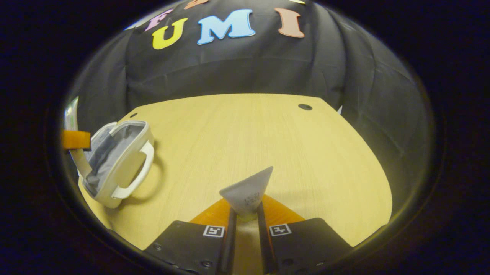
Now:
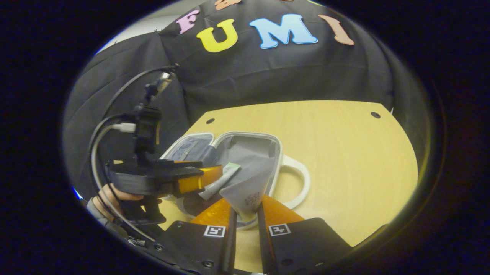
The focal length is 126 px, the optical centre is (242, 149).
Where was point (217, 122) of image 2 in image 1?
[137, 116]
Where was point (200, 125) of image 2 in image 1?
[129, 119]
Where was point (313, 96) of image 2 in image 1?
[239, 91]
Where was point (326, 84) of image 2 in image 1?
[255, 78]
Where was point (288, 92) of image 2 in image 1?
[212, 86]
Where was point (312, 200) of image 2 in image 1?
[166, 192]
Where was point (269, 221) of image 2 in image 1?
on the gripper
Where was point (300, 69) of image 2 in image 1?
[228, 63]
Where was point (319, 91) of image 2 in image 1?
[246, 85]
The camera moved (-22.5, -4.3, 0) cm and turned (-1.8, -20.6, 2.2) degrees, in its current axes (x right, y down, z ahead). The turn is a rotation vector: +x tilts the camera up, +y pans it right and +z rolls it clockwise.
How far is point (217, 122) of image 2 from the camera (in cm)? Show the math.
Match in image 1: (137, 116)
Lens distortion: too large to triangulate
Depth by eye ≈ 65.7 cm
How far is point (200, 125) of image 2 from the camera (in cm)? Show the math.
Match in image 1: (129, 119)
Lens distortion: too large to triangulate
Depth by eye ≈ 70.5 cm
